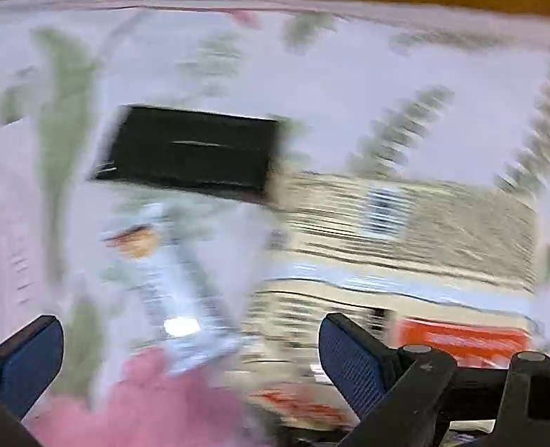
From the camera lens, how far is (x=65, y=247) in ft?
1.059

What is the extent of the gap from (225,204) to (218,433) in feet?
0.455

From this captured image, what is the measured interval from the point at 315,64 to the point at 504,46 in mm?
150

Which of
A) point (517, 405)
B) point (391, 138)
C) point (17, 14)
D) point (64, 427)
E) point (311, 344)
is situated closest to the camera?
point (517, 405)

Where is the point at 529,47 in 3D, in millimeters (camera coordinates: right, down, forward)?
(203, -132, 356)

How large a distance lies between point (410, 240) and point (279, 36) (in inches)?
8.06

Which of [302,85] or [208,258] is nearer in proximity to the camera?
[208,258]

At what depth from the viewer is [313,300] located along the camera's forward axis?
25.3 cm

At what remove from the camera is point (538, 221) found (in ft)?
0.979

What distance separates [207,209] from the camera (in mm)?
323

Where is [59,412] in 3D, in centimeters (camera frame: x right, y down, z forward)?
(-12.6, 11.6, 28.1)

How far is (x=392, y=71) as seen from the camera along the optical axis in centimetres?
35.7

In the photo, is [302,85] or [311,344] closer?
[311,344]

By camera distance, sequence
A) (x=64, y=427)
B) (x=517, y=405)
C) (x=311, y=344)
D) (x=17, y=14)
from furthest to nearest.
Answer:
(x=17, y=14) → (x=64, y=427) → (x=311, y=344) → (x=517, y=405)

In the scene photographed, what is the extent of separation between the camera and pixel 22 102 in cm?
37.4

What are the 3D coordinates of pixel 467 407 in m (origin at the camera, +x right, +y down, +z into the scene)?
(0.036, 0.033, 0.086)

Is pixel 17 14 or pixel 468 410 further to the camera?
pixel 17 14

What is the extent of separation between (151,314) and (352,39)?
0.802ft

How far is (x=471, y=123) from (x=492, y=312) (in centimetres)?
14.5

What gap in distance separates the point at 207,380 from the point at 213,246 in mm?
80

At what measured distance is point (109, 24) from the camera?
0.411m

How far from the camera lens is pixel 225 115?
32.9cm

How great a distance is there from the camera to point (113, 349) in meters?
0.296
